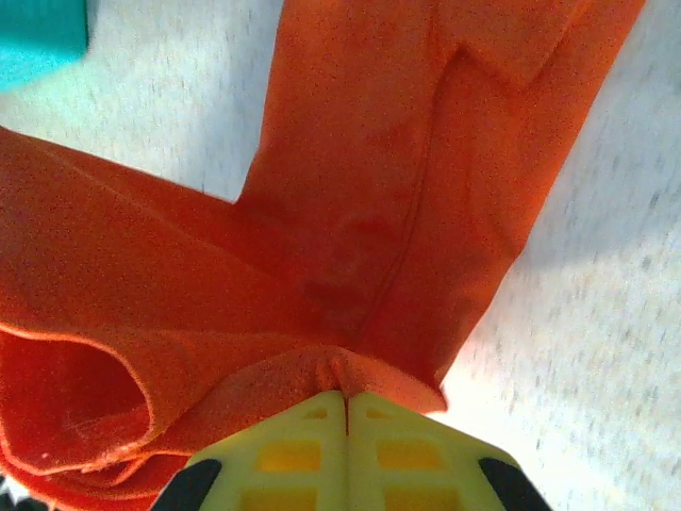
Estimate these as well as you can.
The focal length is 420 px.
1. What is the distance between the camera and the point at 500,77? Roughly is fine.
Roughly 220 mm.
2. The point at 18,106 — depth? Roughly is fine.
Roughly 504 mm.
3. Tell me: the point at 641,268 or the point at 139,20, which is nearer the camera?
The point at 641,268.
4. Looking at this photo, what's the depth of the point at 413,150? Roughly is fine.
Roughly 245 mm.
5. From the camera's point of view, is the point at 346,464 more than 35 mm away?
Yes.
